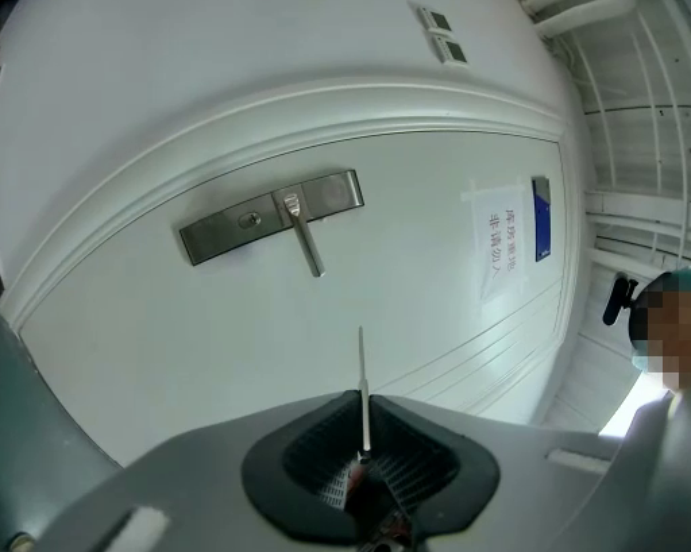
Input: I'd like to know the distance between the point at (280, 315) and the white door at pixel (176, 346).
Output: 0.243 meters
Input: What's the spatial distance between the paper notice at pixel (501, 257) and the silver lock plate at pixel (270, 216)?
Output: 0.658 meters
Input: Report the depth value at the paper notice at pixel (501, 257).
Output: 0.548 meters
